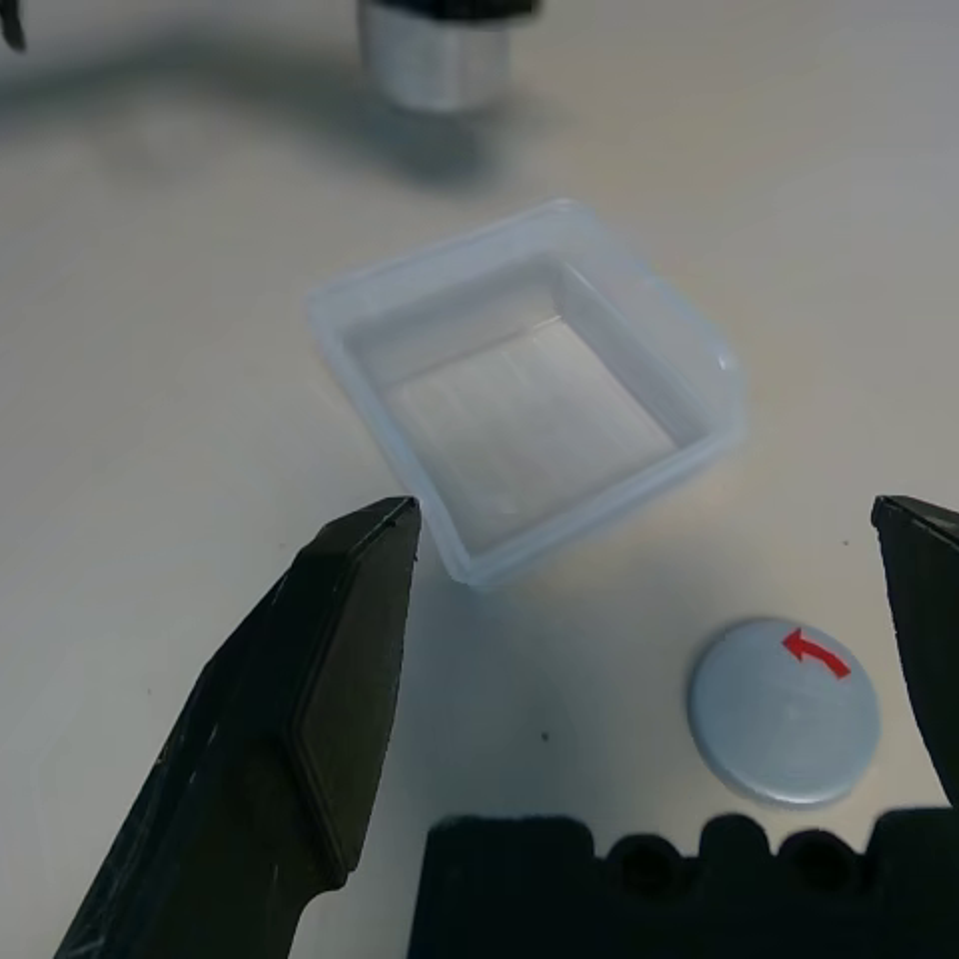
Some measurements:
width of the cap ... 2.1 in
